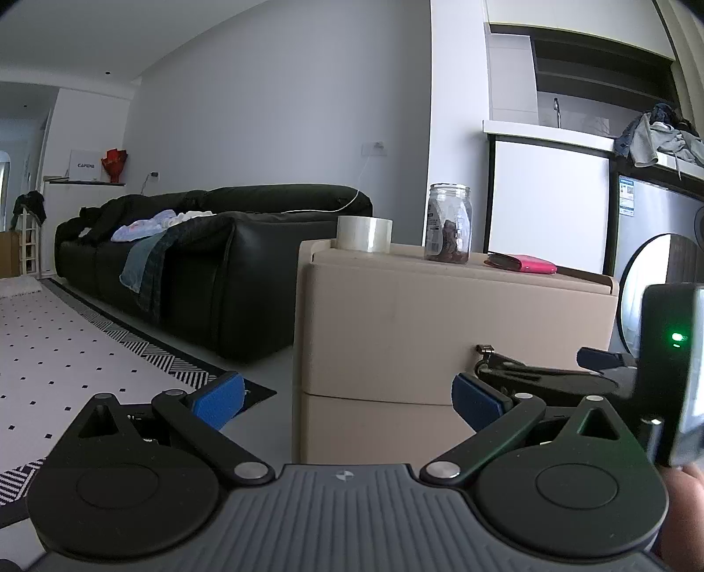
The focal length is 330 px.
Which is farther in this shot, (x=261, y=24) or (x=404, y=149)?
(x=261, y=24)

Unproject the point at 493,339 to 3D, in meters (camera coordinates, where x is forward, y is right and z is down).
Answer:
(0.351, 0.169, 0.052)

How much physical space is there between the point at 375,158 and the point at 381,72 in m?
0.600

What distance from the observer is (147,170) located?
9.821 ft

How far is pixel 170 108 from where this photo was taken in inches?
106.62

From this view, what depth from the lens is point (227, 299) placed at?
0.970 meters

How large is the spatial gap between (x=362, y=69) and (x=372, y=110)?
328 millimetres

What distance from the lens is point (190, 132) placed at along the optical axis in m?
2.575

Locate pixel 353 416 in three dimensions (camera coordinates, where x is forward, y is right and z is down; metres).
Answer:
(0.383, 0.007, 0.149)

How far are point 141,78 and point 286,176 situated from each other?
3.216m

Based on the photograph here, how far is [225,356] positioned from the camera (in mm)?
1054

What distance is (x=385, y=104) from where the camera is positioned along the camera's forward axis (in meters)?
1.769

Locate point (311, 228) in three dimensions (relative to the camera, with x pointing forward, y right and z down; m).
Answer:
(1.199, -0.135, -0.245)

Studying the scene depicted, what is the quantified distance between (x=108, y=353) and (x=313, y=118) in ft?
6.115

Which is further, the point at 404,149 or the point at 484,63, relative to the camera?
the point at 404,149

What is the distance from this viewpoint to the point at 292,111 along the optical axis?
6.740ft

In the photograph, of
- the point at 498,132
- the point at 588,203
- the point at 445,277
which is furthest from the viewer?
the point at 498,132

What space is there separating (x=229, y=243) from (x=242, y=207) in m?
1.109

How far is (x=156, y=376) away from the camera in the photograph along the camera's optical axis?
892 mm

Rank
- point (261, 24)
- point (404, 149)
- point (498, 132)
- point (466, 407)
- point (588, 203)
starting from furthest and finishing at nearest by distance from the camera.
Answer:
point (261, 24), point (404, 149), point (498, 132), point (588, 203), point (466, 407)

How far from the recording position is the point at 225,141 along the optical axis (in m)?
2.372

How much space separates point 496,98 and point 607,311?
1434 millimetres

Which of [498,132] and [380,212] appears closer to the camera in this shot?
[498,132]
